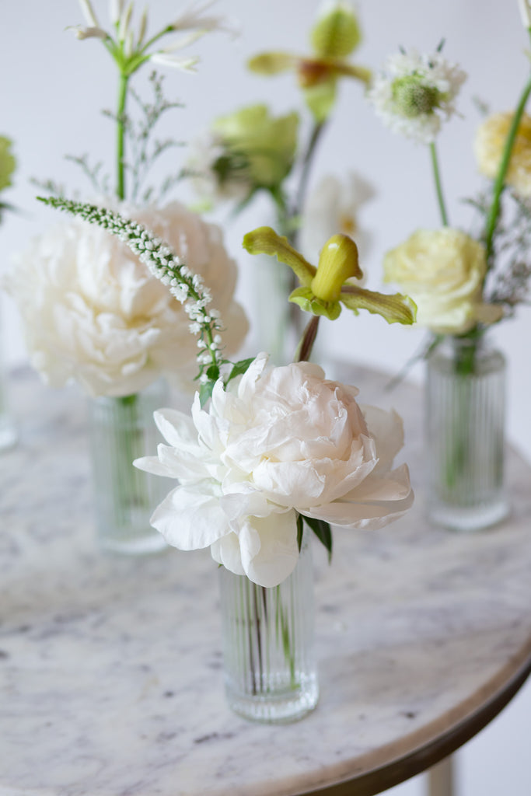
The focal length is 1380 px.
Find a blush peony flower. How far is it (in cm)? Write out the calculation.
Location: (275, 466)
Opposite edges: (156, 509), (402, 438)
Span in pixels = sqrt((402 - 156)**2 + (509 - 438)**2) = 256 px
True span ~ 10.4 cm
Distance from the camera = focal length * true span / span in pixels = 1380 * 10.4 / 256 = 56.1 cm
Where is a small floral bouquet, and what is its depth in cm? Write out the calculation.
Location: (269, 465)
Opposite edges: (257, 230), (285, 720)
Span in pixels = sqrt((285 - 257)**2 + (720 - 230)**2) = 491 px
True span ~ 20.3 cm
Distance from the camera = focal length * true span / span in pixels = 1380 * 20.3 / 491 = 57.1 cm
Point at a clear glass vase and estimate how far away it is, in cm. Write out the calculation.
Location: (465, 434)
Opposite edges: (465, 338), (466, 529)
Span in pixels = sqrt((466 - 465)**2 + (529 - 338)**2) = 191 px
True span ~ 11.2 cm
Distance from the camera = focal length * true span / span in pixels = 1380 * 11.2 / 191 = 80.9 cm
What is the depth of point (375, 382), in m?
1.04
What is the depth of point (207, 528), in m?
0.56
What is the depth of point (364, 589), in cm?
76.2
